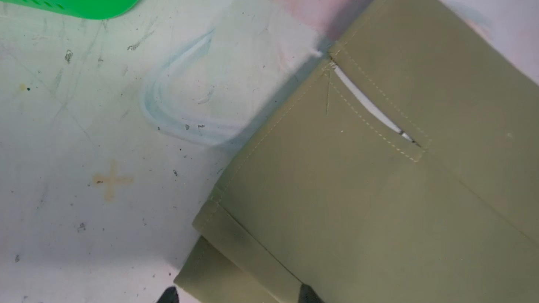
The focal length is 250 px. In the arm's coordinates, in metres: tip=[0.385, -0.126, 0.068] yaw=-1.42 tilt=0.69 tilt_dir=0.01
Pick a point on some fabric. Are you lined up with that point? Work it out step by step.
Fabric: pixel (439, 235)
Where the gripper would land if lowered straight down: (229, 256)
Error right in the picture ≈ 0.132 m
Error up in the picture ≈ 0.009 m
Picture right, in the arm's axes = (cos(yaw), sin(yaw)) = (cos(-1.42), sin(-1.42)) = (0.150, -0.989)
Picture up, in the arm's axes = (-sin(yaw), cos(yaw)) = (0.989, 0.150)
Move = error right × picture right + error up × picture up = 0.132 × (0.150, -0.989) + 0.009 × (0.989, 0.150) = (0.029, -0.129) m
Target = tip + move = (0.385, -0.126) + (0.029, -0.129) = (0.414, -0.255) m
Length of the move = √(0.029² + (-0.129)²) = 0.132 m
Lined up (within 0.02 m)? 0.132 ≥ 0.02, so no
